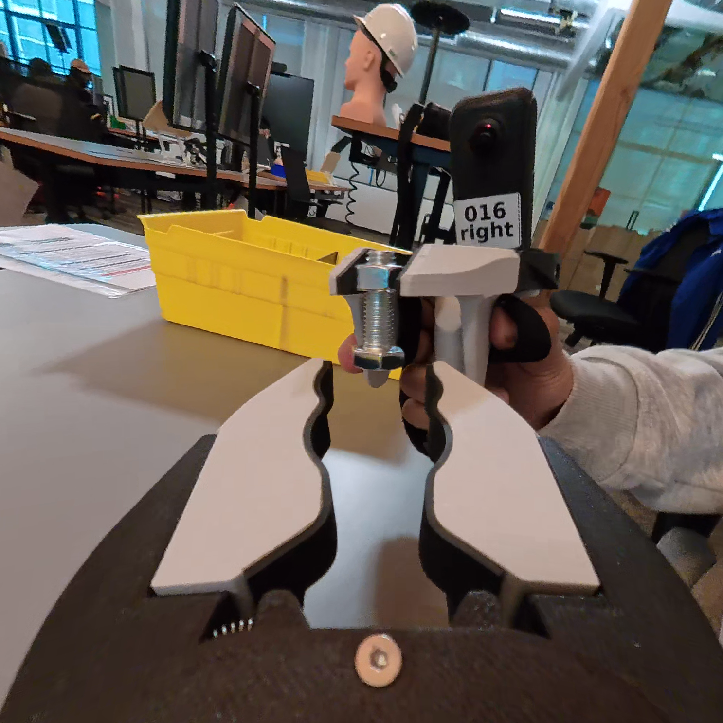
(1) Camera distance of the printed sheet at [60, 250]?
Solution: It's about 23.5 inches away.
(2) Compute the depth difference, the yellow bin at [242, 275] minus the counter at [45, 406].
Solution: Close to 4.5 inches.
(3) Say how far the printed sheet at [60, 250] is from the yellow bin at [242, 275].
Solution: Roughly 14.8 inches.
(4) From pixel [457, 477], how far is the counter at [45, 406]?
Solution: They're about 12.1 inches apart.
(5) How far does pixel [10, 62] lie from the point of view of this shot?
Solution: Close to 110.1 inches.
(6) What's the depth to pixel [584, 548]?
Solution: It's about 2.5 inches away.
